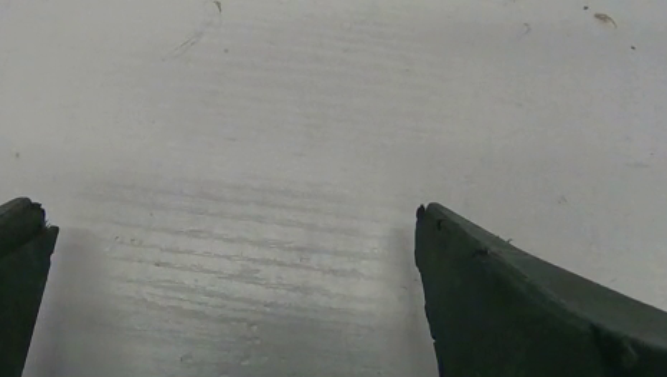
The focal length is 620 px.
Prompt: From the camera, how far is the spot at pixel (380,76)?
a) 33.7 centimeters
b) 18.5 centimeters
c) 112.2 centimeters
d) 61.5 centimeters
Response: b) 18.5 centimeters

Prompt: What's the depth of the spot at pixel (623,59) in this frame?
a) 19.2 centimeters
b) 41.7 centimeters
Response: a) 19.2 centimeters

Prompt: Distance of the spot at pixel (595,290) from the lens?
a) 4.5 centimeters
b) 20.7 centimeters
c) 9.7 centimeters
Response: c) 9.7 centimeters

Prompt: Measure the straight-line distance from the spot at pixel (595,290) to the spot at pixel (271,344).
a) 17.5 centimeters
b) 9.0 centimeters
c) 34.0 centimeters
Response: b) 9.0 centimeters

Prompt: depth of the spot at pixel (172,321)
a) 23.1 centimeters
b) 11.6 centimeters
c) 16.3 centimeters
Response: c) 16.3 centimeters

